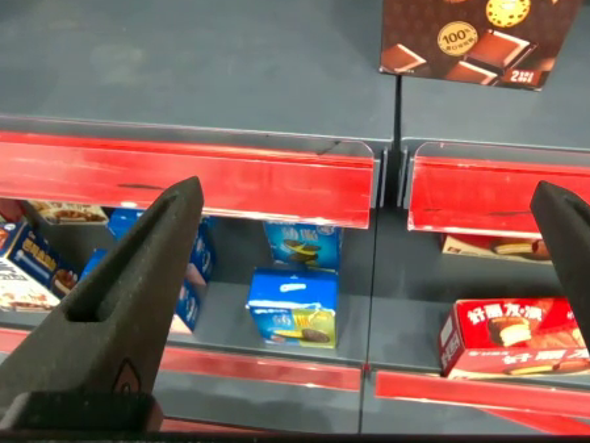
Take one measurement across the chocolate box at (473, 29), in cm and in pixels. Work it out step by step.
Physical span ≈ 9.0 cm
Endpoints: (383, 29), (568, 29)
Span in pixels = 568 - 383 = 185 px
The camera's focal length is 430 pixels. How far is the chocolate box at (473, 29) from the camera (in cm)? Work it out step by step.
Depth = focal length * physical span / span in pixels = 430 * 9.0 / 185 = 20.9 cm
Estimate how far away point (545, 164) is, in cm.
21.2
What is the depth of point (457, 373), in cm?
52.0
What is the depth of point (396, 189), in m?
0.24
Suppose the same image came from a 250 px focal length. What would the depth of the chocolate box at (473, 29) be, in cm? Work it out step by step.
Depth = focal length * physical span / span in pixels = 250 * 9.0 / 185 = 12.2 cm
